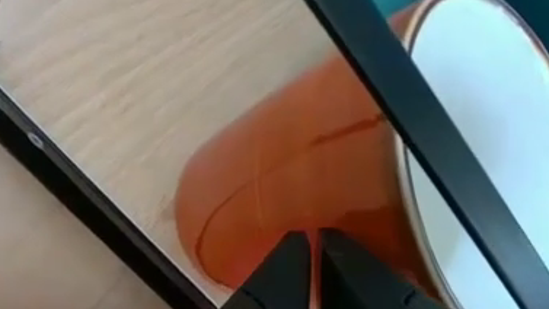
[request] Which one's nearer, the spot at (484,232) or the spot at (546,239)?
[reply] the spot at (484,232)
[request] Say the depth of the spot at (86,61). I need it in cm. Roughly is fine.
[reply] 18 cm
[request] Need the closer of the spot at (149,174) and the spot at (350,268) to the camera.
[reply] the spot at (350,268)
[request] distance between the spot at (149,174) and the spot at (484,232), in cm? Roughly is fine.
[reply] 14 cm
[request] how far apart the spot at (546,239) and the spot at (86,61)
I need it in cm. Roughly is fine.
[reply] 17 cm
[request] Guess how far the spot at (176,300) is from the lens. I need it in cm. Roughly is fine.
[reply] 23 cm
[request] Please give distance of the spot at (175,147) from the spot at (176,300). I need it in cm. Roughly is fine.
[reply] 8 cm
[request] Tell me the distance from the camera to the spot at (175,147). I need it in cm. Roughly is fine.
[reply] 20 cm
